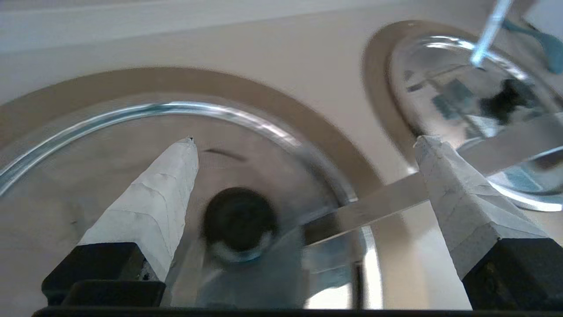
Between the spot at pixel [15, 138] and the spot at pixel [332, 145], which is nearer the lens? spot at pixel [15, 138]
Next, the distance between the spot at pixel [15, 138] and the spot at pixel [44, 69]. Answer in centimetres. 6.3
How far off is the spot at pixel [127, 96] from whoever took this picture (centimetres)? 21.1
How far is the spot at pixel [42, 95] from me, looking through this camera (centimetres)? 19.4
Can you tell how far the spot at pixel [434, 229] is from the camera (centimetres)? 22.4
depth from camera for the spot at pixel [148, 159]
Answer in centimetres. 19.2
Estimate the distance between the camera and the spot at pixel [44, 69]. Answer in centimetres. 20.7
